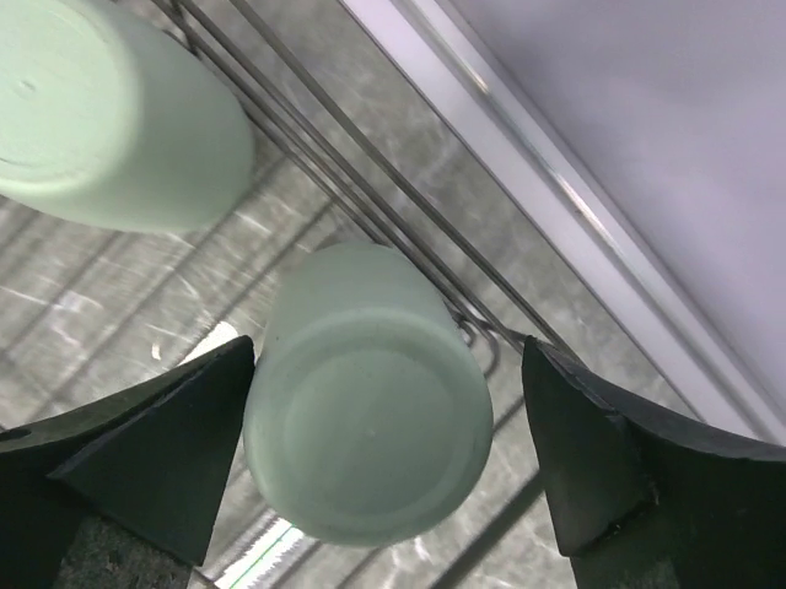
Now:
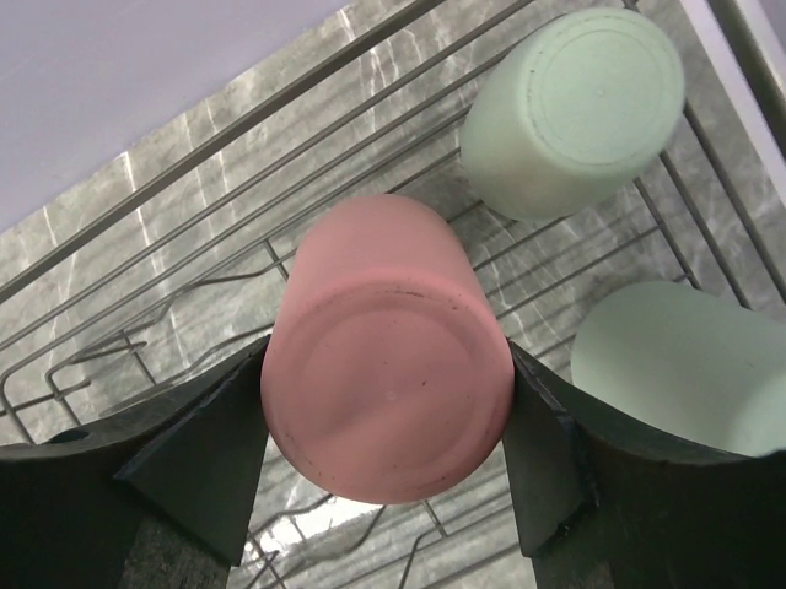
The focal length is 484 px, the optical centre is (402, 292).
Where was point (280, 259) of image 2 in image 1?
out of view
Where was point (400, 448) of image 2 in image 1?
moved
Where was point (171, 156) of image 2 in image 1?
out of view
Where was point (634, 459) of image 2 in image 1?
on the gripper
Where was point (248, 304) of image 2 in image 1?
out of view
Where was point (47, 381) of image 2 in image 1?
out of view
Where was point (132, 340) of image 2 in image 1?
out of view
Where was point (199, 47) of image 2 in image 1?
out of view
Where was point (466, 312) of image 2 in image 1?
moved
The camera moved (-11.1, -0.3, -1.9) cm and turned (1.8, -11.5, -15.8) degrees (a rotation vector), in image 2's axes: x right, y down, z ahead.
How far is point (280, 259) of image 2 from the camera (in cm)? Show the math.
Match in image 1: out of view, so can't triangulate
Estimated depth ≈ 29.9 cm
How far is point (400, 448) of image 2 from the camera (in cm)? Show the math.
Match in image 1: it moved, so can't triangulate
Estimated depth ≈ 11.6 cm
